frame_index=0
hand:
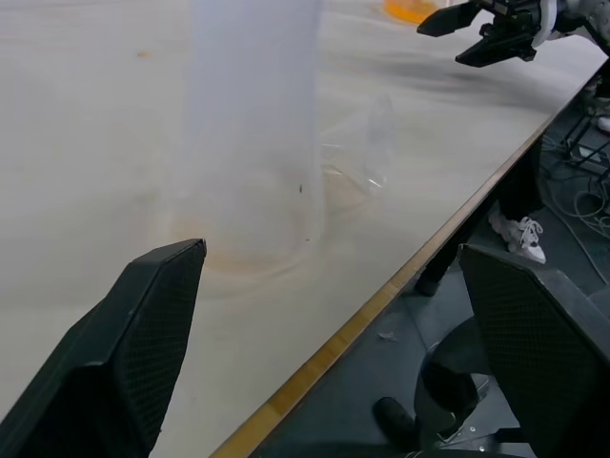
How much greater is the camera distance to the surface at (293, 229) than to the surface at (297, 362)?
5.1 cm
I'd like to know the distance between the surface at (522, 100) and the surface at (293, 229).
31.4 cm
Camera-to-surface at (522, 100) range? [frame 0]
37.4 cm
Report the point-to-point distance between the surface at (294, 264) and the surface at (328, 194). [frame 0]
5.9 cm
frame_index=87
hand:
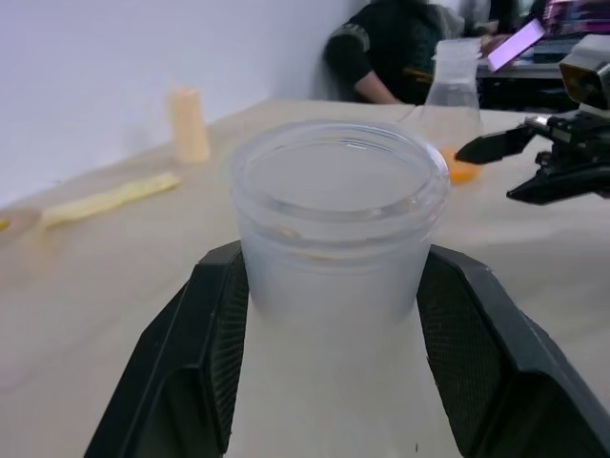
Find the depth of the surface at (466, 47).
42.6 cm
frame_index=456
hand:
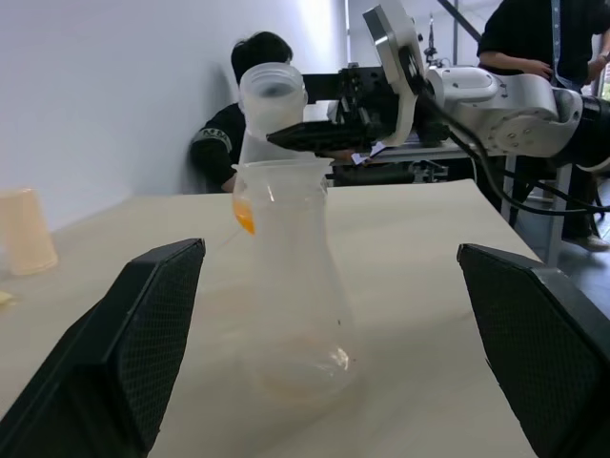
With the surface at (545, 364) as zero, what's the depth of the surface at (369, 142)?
20.2 cm
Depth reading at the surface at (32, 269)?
52.2 cm
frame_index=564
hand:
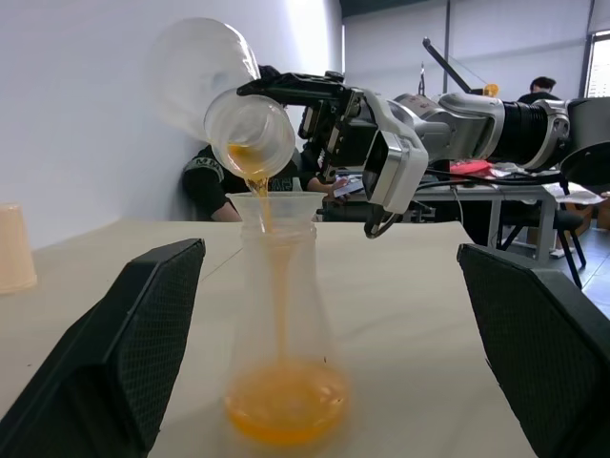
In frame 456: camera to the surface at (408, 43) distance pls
22.7 cm
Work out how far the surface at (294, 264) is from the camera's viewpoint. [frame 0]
18.4 cm
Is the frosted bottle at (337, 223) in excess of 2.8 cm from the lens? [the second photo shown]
yes
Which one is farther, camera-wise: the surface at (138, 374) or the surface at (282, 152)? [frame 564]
the surface at (282, 152)
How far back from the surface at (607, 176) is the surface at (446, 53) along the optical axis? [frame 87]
17.4 cm
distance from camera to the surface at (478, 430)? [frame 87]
6.5 cm
